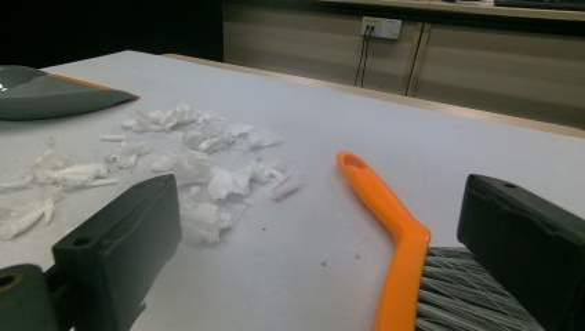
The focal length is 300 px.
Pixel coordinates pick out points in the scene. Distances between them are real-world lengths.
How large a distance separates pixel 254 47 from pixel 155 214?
1.671 meters

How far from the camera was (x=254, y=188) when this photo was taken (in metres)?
0.237

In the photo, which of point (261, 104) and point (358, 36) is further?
point (358, 36)

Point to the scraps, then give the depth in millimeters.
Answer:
[186, 162], 263 millimeters

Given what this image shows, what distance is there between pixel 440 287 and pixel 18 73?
56.1cm

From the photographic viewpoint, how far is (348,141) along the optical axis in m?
0.310

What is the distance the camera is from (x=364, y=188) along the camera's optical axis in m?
0.220

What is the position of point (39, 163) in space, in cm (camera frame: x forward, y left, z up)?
(25.4, 21.6, 0.1)

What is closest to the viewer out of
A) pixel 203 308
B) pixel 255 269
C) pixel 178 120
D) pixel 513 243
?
pixel 513 243

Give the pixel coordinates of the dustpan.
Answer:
[47, 94]

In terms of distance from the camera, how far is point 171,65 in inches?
21.03

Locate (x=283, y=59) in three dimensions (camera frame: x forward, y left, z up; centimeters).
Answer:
(157.6, 4.5, 55.2)

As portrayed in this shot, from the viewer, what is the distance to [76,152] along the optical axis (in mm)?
273

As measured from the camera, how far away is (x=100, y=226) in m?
0.063

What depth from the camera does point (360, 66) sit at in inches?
56.53

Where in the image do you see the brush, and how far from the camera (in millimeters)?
[396, 228], 189 millimeters

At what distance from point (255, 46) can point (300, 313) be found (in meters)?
1.632

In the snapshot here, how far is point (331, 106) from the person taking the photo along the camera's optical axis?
1.285 ft

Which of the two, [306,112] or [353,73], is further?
[353,73]

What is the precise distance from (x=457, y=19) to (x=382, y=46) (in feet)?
0.996
